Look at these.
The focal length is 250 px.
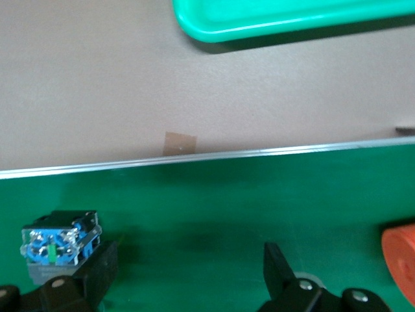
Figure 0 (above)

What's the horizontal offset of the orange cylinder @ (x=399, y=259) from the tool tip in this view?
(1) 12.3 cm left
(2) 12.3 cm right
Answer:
(2) 12.3 cm right
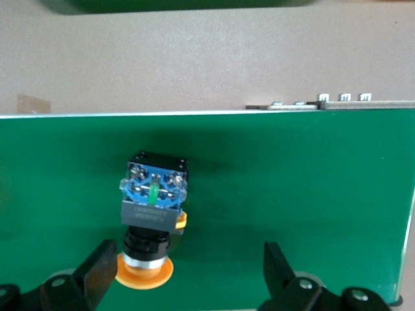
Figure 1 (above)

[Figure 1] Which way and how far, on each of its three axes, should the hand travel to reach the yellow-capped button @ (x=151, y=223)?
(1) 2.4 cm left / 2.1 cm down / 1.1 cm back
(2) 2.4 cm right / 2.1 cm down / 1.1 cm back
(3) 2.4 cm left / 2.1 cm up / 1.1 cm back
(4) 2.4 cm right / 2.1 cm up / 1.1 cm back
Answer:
(3) 2.4 cm left / 2.1 cm up / 1.1 cm back
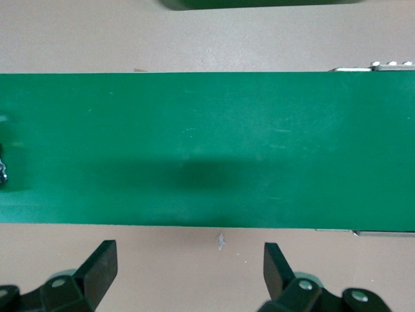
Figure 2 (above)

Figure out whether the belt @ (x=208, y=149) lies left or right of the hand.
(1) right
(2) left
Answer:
(1) right
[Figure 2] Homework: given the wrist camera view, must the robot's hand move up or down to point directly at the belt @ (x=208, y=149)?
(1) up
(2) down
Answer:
(1) up
